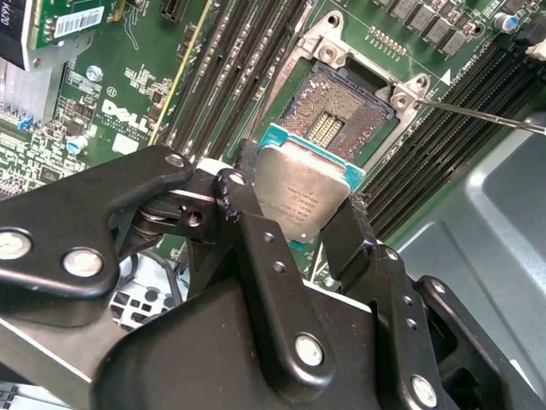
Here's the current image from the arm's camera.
From the lens, the cpu at (x=303, y=189) is about 0.143 metres away.
The segment joining the spot at (x=397, y=206) and the cpu at (x=303, y=189) has a length of 0.103 metres.
Measured from the camera, the spot at (x=315, y=41) is 0.164 metres away.
As far as I can tell, the spot at (x=329, y=202) is 0.146 metres from the camera.
From the lens, the spot at (x=397, y=206) is about 0.220 metres away.
Depth-wise, of the spot at (x=58, y=144) and the spot at (x=349, y=205), the nearer is the spot at (x=349, y=205).
Given the spot at (x=281, y=171) and the spot at (x=456, y=123), the farther one from the lens is the spot at (x=456, y=123).
A straight line from the spot at (x=349, y=205) to the spot at (x=456, y=123) would be 0.094 metres long.
